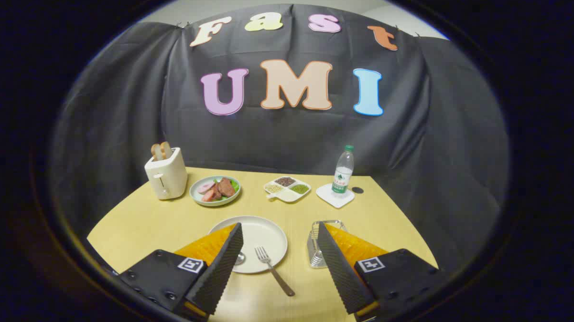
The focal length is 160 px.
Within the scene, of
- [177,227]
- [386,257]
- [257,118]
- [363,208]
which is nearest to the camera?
[386,257]

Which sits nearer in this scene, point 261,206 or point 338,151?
point 261,206

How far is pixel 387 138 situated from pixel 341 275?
35.19 inches

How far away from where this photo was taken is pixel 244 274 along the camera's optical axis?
0.242 meters

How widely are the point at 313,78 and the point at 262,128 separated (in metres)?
0.405

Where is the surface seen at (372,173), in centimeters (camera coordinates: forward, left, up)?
(83.2, -50.6, -8.3)

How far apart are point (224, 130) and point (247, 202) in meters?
0.512

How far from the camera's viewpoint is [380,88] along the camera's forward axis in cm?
65.6

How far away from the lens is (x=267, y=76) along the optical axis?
2.284 feet

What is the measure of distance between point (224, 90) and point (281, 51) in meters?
0.400

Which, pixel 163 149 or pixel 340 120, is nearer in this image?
pixel 163 149

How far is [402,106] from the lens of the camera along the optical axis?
66.1 centimetres

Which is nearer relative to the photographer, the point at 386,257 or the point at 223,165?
the point at 386,257

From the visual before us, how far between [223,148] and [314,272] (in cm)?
82.9

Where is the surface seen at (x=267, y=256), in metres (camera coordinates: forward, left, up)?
(0.299, 0.044, -0.255)

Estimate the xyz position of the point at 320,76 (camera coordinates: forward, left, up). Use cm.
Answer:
(67.5, -17.1, 49.9)

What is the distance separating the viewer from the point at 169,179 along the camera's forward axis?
45.9 centimetres

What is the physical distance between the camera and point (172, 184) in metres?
0.473

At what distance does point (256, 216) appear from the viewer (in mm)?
418

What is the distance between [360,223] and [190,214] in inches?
22.35

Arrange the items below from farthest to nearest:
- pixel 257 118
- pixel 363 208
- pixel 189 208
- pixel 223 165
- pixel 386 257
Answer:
pixel 223 165, pixel 257 118, pixel 363 208, pixel 189 208, pixel 386 257

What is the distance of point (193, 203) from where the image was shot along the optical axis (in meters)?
0.492

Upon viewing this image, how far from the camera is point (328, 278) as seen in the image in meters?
0.235
